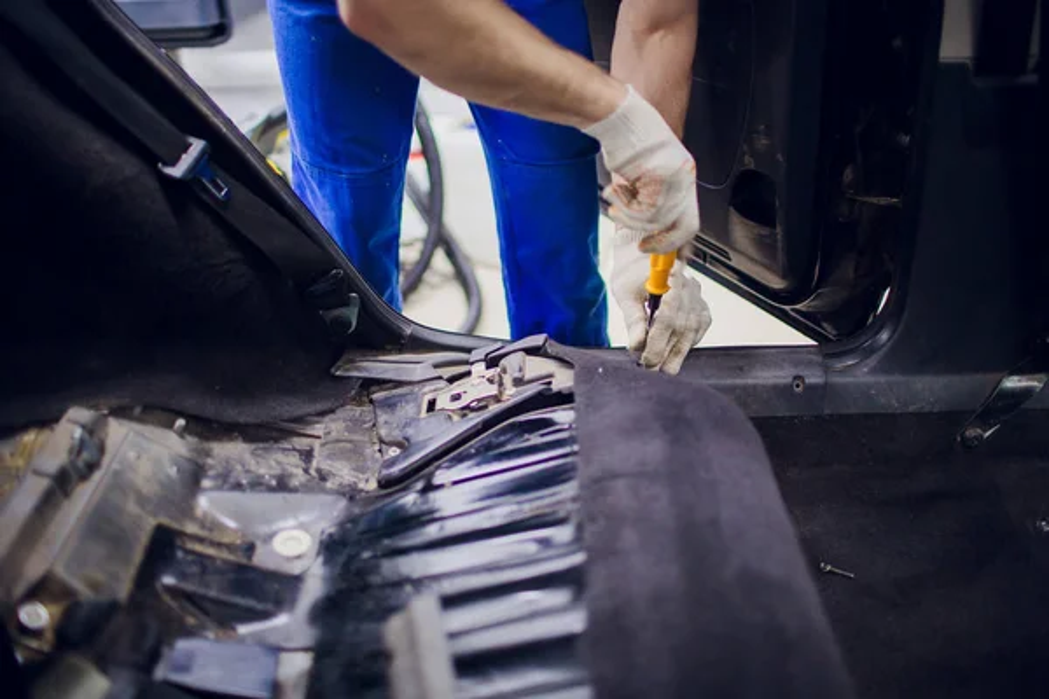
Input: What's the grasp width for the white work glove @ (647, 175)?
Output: 10 cm
